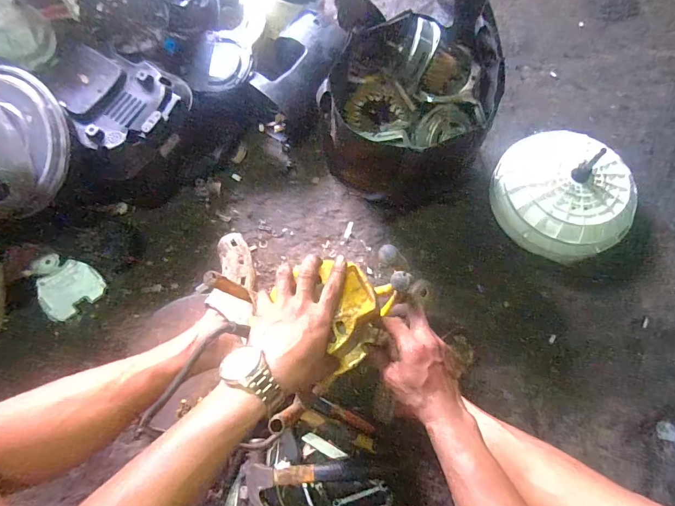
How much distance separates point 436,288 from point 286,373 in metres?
0.54

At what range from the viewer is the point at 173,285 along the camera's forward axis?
81.9 centimetres

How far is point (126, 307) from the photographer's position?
809 mm

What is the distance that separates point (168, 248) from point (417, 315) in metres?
0.59

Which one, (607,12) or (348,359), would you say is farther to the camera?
(607,12)

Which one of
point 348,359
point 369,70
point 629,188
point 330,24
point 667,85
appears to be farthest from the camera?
point 667,85

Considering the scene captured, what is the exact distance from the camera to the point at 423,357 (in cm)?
44.6

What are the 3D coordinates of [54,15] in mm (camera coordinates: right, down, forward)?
(-520, -435, 736)

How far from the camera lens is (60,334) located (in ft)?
2.55

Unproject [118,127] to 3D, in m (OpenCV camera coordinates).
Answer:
(-0.396, -0.226, 0.717)

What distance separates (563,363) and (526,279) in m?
0.18

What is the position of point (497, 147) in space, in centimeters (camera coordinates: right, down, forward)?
(39.3, -25.9, 95.4)

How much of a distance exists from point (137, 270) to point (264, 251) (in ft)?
0.88

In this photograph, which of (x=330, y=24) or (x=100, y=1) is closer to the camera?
(x=100, y=1)

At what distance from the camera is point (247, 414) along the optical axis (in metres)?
0.35

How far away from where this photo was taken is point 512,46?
1.08 metres

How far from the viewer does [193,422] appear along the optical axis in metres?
0.34

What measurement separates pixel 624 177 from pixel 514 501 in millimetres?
714

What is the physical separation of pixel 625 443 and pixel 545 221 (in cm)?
44.3

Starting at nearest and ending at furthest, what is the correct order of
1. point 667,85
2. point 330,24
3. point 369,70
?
point 369,70
point 330,24
point 667,85

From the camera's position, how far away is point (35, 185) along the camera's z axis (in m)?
0.64

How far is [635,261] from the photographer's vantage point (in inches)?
32.95

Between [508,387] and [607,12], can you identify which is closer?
[508,387]
